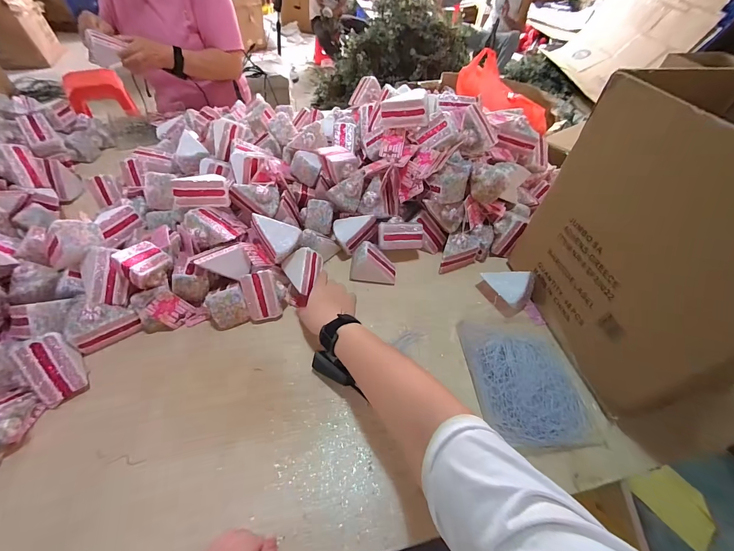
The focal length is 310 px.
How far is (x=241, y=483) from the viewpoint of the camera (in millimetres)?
389

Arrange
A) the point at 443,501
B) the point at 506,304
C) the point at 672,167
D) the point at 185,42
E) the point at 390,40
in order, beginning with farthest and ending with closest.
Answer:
1. the point at 390,40
2. the point at 185,42
3. the point at 506,304
4. the point at 672,167
5. the point at 443,501

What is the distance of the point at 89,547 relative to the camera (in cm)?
34.2

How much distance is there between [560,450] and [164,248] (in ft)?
2.238

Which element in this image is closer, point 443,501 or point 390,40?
point 443,501

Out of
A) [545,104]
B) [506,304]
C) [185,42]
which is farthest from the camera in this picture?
[545,104]

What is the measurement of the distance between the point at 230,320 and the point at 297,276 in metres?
0.130

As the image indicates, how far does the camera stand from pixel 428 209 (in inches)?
24.86

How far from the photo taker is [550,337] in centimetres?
56.4

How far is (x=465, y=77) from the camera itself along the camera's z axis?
4.468ft

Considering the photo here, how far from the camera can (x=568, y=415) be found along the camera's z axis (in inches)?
18.43

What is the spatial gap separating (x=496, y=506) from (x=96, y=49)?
3.950 feet

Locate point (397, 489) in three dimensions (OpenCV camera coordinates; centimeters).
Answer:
(3.8, 27.0, 39.3)

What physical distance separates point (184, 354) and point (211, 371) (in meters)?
0.054

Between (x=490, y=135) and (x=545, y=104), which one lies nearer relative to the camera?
(x=490, y=135)

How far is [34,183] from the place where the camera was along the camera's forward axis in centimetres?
63.7

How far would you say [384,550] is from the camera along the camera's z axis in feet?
1.183

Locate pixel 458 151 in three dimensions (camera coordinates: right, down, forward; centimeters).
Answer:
(18.6, -25.2, 63.4)

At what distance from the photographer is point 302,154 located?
2.218 ft

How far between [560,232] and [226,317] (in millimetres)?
571

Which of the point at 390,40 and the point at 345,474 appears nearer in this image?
the point at 345,474

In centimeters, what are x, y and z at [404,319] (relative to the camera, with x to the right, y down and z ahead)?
(6.8, 8.0, 56.6)

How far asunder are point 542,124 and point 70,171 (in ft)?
5.472
